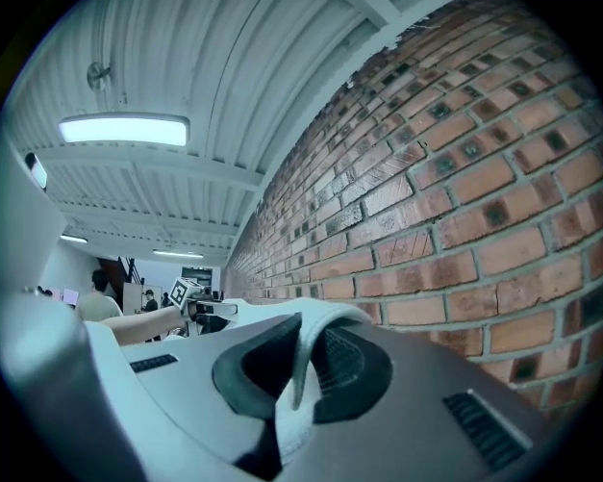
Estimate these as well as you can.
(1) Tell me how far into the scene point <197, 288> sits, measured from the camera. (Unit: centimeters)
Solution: Around 33.1 cm.
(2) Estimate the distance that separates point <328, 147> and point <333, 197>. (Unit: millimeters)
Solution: Around 225 mm.
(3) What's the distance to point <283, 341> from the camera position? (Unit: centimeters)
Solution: Around 7.4 cm.
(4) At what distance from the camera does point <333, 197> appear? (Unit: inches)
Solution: Around 17.3 in.
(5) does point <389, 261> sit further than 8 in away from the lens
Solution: Yes.
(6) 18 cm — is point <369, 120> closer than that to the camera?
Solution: No.
